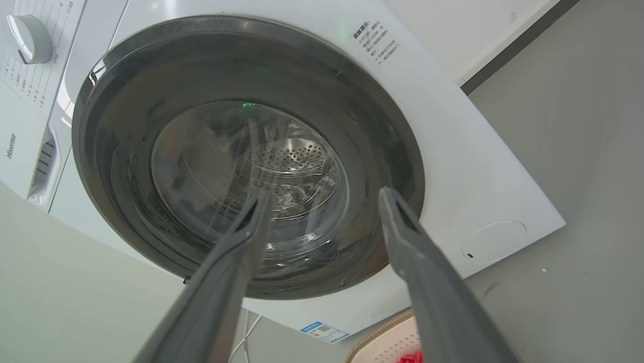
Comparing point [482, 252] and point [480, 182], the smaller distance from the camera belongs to point [480, 182].
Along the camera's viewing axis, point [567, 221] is 19.7 in out.
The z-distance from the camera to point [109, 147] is 13.9 in.
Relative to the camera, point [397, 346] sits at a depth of 20.5 in.
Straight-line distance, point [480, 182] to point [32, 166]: 28.2 in.
